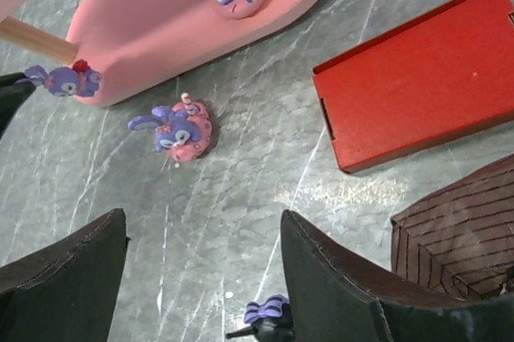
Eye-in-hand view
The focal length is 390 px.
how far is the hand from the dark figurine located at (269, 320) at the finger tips 14.7 centimetres, roughly.
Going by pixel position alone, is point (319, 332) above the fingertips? No.
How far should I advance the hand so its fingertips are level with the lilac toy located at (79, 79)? Approx. 26.5 centimetres.
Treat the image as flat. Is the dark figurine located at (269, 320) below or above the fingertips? In the image, the dark figurine located at (269, 320) is below the fingertips.
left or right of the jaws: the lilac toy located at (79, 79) left
